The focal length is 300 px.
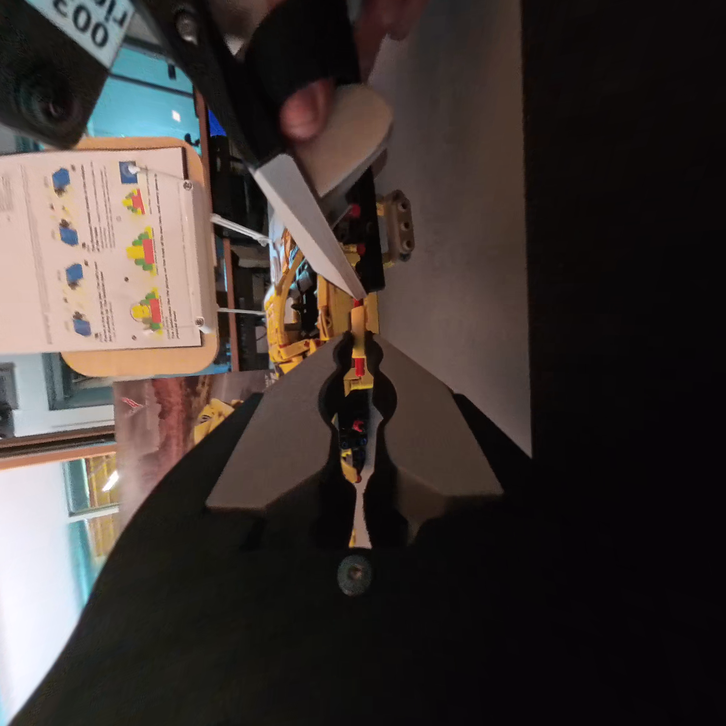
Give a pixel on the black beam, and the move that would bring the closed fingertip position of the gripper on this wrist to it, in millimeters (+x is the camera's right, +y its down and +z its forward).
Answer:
(371, 235), offset (4, -43, -16)

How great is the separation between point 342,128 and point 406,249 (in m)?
0.052

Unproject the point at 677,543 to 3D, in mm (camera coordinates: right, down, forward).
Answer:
(63, 36, 61)

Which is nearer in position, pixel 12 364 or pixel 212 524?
pixel 212 524

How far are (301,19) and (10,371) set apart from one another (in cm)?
435.5

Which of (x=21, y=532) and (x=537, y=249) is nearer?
(x=537, y=249)

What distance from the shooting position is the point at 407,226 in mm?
139

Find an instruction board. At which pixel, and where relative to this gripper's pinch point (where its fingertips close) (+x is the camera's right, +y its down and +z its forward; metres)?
[106, 251], offset (-0.378, -0.150, 0.296)

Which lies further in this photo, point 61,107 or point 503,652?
point 61,107

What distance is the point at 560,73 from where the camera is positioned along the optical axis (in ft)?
0.257

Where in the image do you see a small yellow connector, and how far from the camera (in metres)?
(359,320), 0.143 metres

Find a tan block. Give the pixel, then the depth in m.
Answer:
(401, 228), 0.137 m

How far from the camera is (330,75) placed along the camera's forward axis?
0.340 feet

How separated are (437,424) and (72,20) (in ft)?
0.684

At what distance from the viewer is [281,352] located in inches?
8.65

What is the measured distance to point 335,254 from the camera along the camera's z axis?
13.0 centimetres

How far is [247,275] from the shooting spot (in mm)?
1734

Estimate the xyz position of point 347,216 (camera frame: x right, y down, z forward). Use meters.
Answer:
(-0.007, -0.067, 0.138)

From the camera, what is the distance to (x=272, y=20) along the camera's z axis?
94 millimetres

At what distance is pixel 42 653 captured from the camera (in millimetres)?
3104

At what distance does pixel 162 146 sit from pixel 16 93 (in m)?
0.402
